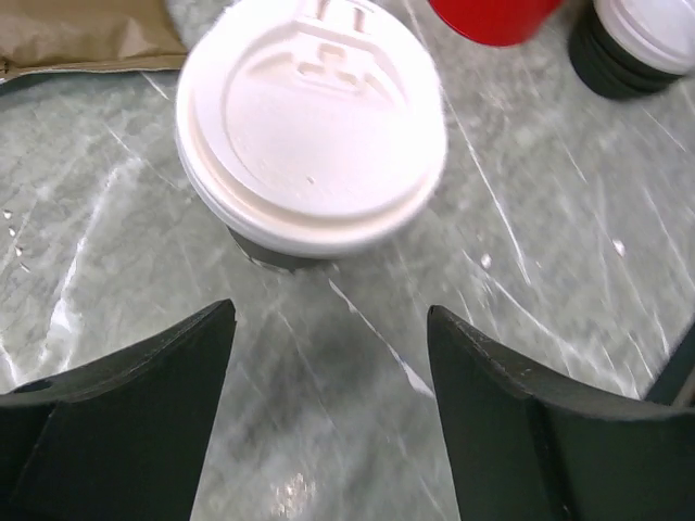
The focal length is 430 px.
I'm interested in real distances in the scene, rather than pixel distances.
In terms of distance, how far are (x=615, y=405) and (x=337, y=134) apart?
0.322 feet

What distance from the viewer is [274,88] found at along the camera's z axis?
0.128 metres

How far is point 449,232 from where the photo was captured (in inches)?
10.45

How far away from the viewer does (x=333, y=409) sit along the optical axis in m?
0.225

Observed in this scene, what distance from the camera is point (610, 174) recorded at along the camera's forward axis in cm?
30.9

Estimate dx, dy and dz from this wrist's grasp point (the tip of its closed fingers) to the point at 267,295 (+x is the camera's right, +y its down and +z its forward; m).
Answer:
(-0.036, 0.000, 0.081)

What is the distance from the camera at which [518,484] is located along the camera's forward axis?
0.237 feet

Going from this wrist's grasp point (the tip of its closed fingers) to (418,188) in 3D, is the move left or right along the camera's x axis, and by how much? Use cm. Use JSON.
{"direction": "right", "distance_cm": 2.8}

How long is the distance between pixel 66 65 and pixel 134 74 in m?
0.034

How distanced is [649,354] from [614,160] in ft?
0.463

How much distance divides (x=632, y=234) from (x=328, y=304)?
227mm

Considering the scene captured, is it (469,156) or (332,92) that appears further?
(469,156)

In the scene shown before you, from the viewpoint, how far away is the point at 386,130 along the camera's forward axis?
130mm

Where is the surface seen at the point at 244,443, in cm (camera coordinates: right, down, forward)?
(-5.0, 9.0, 21.1)

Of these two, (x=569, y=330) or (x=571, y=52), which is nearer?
(x=569, y=330)

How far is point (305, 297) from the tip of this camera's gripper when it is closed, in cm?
8.7

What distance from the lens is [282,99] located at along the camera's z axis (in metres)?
0.127

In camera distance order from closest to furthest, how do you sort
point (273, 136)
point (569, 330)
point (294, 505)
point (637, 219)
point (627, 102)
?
point (273, 136), point (294, 505), point (569, 330), point (637, 219), point (627, 102)

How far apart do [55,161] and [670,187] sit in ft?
1.350

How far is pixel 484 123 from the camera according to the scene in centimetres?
29.2

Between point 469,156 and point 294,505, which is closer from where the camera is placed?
point 294,505

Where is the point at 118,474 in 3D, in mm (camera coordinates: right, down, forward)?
(-41, 38, 76)

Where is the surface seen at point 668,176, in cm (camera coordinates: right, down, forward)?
(24.7, -6.7, 32.2)

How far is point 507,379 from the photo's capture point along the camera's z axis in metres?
0.083

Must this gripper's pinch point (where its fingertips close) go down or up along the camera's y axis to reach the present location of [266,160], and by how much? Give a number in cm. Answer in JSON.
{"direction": "up", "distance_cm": 4.8}

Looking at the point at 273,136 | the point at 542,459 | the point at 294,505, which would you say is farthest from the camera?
the point at 294,505

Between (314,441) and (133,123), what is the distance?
19.9 centimetres
